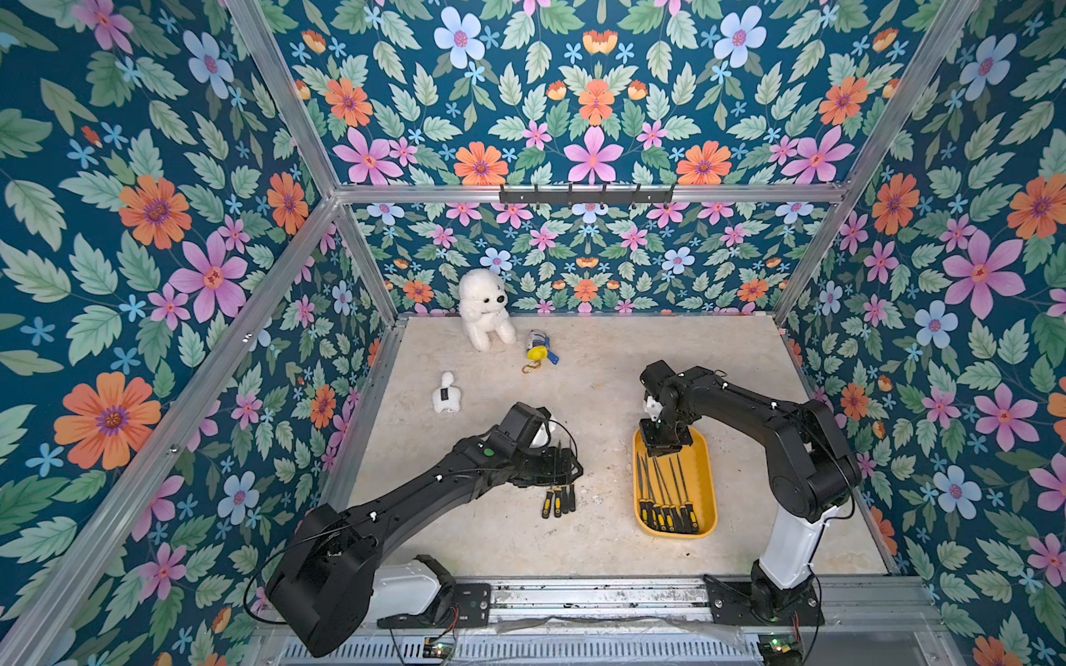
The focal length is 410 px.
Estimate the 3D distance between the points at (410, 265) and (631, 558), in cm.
91.8
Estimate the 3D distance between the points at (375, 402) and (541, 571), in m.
0.610
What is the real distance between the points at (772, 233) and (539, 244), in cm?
60.6
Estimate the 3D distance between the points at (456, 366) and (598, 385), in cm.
39.2
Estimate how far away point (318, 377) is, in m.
0.942
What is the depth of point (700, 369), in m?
0.735
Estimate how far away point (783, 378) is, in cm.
110.3
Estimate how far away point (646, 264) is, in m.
1.135
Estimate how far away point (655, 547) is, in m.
0.824
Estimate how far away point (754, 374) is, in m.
1.101
